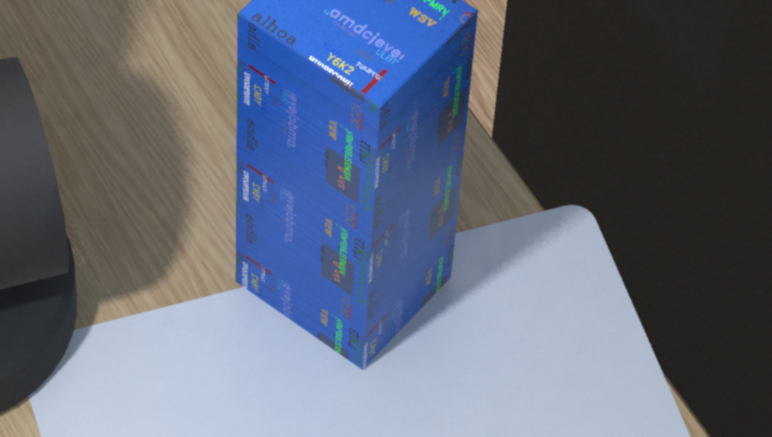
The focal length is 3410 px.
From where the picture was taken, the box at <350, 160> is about 147 centimetres away.
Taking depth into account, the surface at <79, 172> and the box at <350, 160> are 23 centimetres apart.
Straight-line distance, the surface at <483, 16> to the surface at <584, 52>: 45 centimetres.
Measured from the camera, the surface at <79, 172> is 165 centimetres away.
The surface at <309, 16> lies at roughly 145 centimetres from the camera.
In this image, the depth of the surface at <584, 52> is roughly 222 centimetres.
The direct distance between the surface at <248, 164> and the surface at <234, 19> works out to 19 centimetres.
